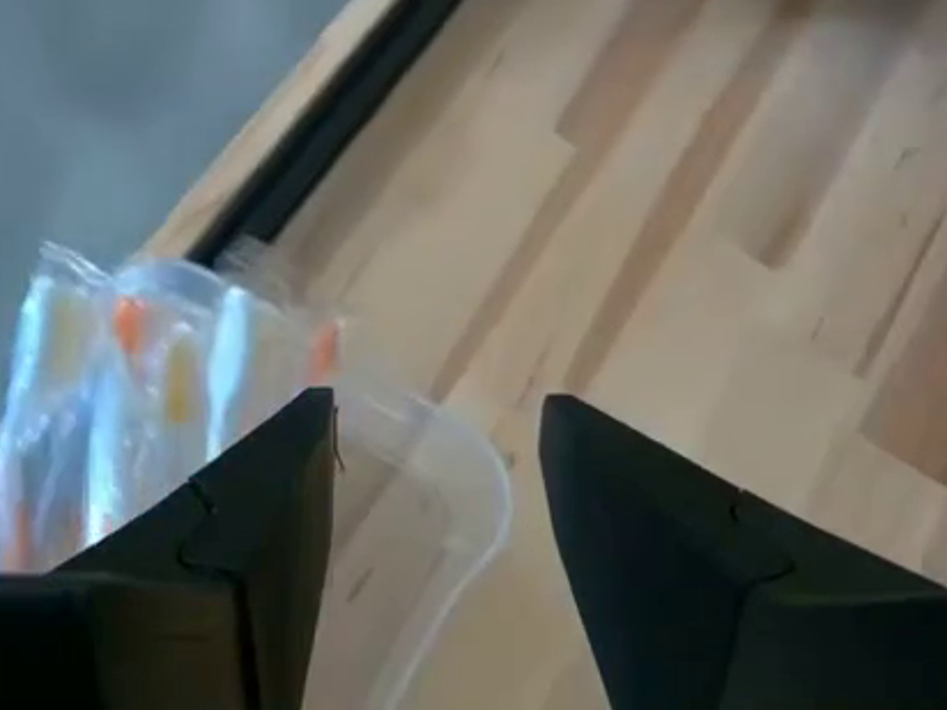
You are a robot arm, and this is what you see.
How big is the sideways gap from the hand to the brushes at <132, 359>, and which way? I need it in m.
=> In the left-right direction, the brushes at <132, 359> is displaced from the claw by 0.078 meters left.
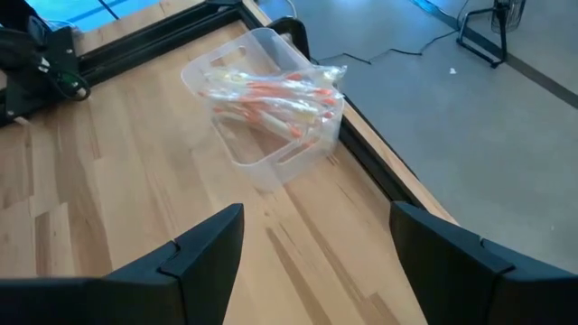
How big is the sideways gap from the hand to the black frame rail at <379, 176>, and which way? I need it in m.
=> In the left-right direction, the black frame rail at <379, 176> is displaced from the claw by 0.088 meters right.
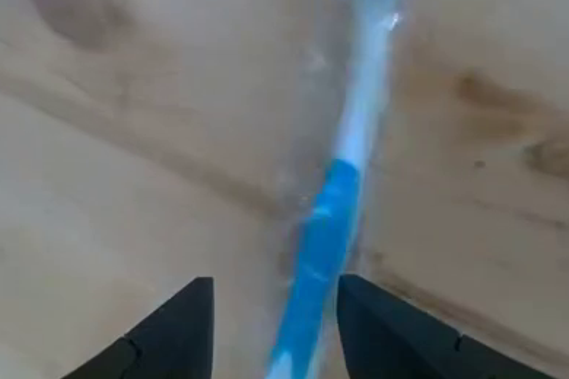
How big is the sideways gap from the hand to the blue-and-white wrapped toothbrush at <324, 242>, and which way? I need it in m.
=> In the left-right direction, the blue-and-white wrapped toothbrush at <324, 242> is displaced from the claw by 0.011 meters right.
